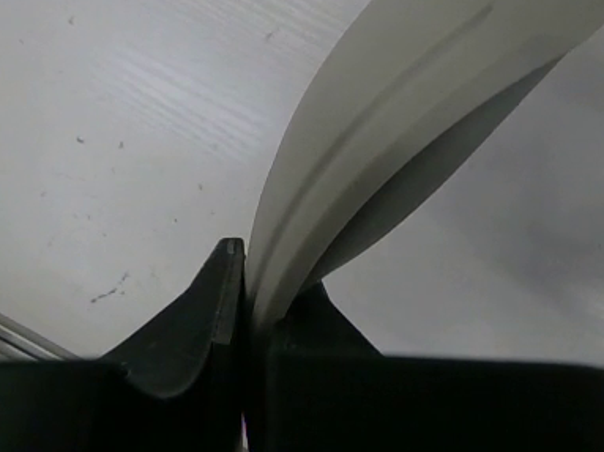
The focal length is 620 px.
**Question:** From where the camera is, is the surface at (339, 104) the more distant one compared to the surface at (297, 55)?
**Answer:** no

**Question:** Tell me the distance from the viewpoint to the surface at (376, 169). Use a full sentence.
**Answer:** Seen from the camera, the surface at (376, 169) lies at a depth of 87 millimeters.

**Question:** The surface at (273, 120) to the surface at (371, 144), how far? Use a full sentence.
**Answer:** The straight-line distance between the surface at (273, 120) and the surface at (371, 144) is 242 millimeters.

**Question:** How much distance separates the camera from the surface at (257, 301)? Use a full sentence.
**Answer:** From the lens, the surface at (257, 301) is about 101 millimeters away.

**Question:** Tell which is farther away: the surface at (371, 144) or the surface at (273, 120). Use a full sentence.
**Answer:** Of the surface at (371, 144) and the surface at (273, 120), the more remote from the camera is the surface at (273, 120).

**Question:** distance from camera to the surface at (516, 320)? Use a full sentence.
**Answer:** In camera coordinates, the surface at (516, 320) has a depth of 352 millimeters.

**Question:** What's the 3D distance the surface at (516, 320) to the surface at (257, 301)? Use a full sentence.
**Answer:** As the crow flies, the surface at (516, 320) to the surface at (257, 301) is 284 millimeters.

